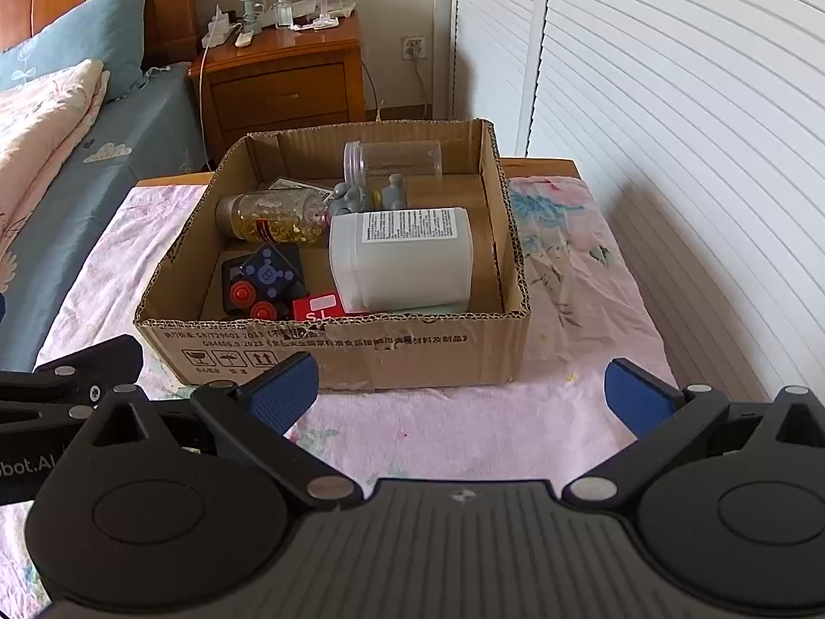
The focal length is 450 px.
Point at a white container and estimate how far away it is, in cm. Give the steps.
Location: (393, 259)
Edges: (330, 260), (471, 260)
Span in the image = 471 − 330 = 141 px
True span ≈ 8.4 cm
Distance = focal length × true span ÷ span in the image = 450 × 8.4 ÷ 141 = 26.8 cm
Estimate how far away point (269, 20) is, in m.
1.12
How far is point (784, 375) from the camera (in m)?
0.33
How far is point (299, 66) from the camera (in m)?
1.03
